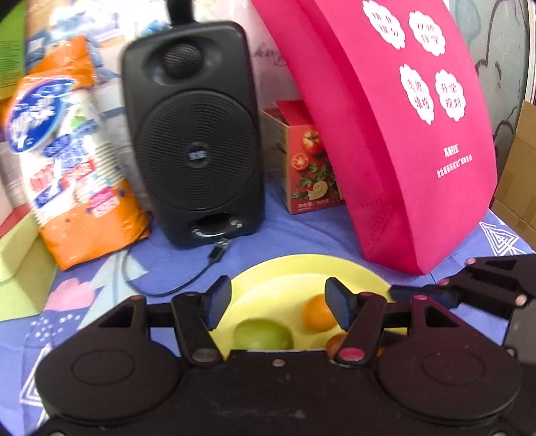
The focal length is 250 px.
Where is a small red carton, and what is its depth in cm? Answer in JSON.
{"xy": [300, 171], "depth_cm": 27.9}
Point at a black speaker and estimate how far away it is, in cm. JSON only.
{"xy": [188, 87], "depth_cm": 18.0}
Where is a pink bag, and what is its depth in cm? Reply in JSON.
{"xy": [386, 77], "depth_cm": 19.0}
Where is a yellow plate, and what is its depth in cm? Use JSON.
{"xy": [274, 289], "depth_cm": 22.8}
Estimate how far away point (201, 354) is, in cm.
5.9
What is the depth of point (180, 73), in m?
0.176
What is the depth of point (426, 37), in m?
0.223
